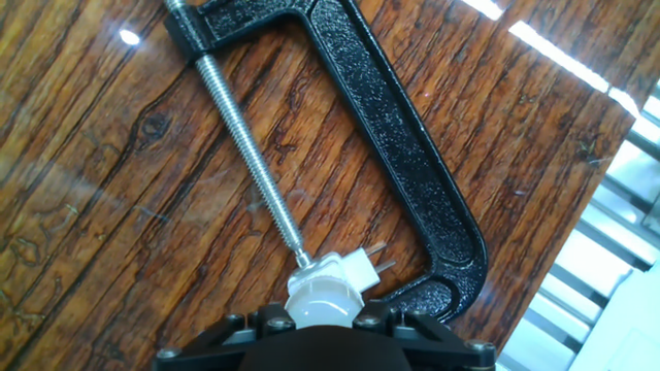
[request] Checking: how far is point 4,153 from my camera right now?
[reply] 14.3 in
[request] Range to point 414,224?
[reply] 13.6 in
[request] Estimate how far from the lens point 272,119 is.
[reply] 14.2 in
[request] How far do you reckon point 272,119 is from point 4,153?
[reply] 8.3 in
